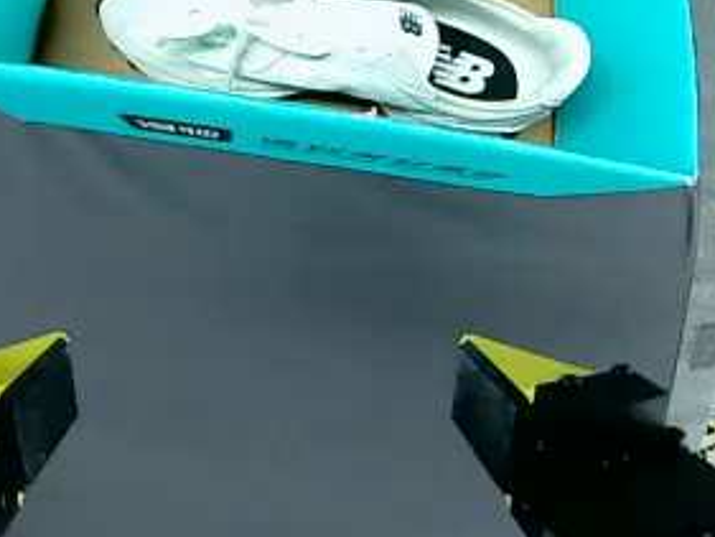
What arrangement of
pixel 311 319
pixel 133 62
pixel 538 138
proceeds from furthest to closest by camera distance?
1. pixel 538 138
2. pixel 311 319
3. pixel 133 62

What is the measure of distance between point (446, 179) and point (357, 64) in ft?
0.407

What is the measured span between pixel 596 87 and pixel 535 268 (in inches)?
5.69

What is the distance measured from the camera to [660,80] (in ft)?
0.913

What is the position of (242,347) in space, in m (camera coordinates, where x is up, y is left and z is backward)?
(-0.055, 0.076, -0.358)

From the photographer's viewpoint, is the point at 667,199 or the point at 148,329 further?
the point at 667,199

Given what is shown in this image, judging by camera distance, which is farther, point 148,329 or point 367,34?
point 148,329

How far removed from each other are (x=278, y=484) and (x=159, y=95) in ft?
0.981

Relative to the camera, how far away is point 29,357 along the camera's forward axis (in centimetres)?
8.7

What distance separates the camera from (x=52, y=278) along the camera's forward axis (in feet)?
1.048

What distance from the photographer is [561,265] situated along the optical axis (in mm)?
416

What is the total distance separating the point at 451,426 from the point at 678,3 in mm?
333

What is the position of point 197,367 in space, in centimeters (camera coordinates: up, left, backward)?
(-7.1, 10.6, -35.2)

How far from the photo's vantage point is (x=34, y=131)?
0.998ft

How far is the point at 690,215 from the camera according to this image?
0.455m

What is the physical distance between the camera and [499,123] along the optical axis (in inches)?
12.11

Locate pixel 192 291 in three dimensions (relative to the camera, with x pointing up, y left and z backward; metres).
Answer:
(-0.017, 0.109, -0.345)

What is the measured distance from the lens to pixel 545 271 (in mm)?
412

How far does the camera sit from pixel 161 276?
33.8 cm

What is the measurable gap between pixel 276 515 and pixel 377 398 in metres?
0.120

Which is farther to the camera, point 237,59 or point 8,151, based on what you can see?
point 8,151

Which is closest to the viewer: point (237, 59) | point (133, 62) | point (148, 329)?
point (237, 59)

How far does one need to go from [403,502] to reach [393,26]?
0.348m
